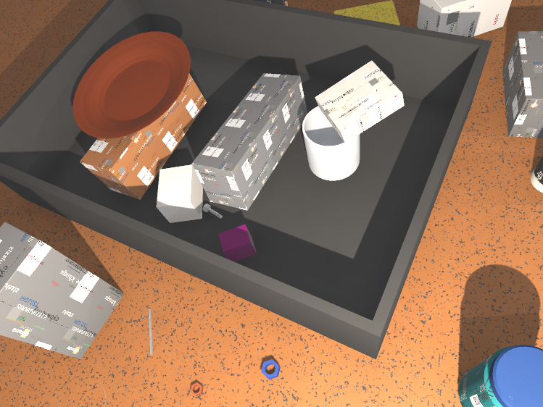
How far back from the box at column 43, row 295 is the spot at pixel column 284, row 101 along the optical axis? Answer in a sentence.
Answer:
It's 12.9 cm deeper.
How far back from the block at column 237, row 243 is the spot at pixel column 392, row 116 along the optical axis? Tell me briefly.
Answer:
Around 10.1 cm, I think.
Is the distance from the camera to the spot at pixel column 145, row 114 greater than the distance to the spot at pixel column 250, row 290?
Answer:
Yes
distance camera the mug at column 332, row 156
Answer in a sentence.
Answer:
It's about 56.8 cm away.
Is the spot at pixel column 353, row 330 further away from the camera than the spot at pixel column 239, row 141?
Answer:
No
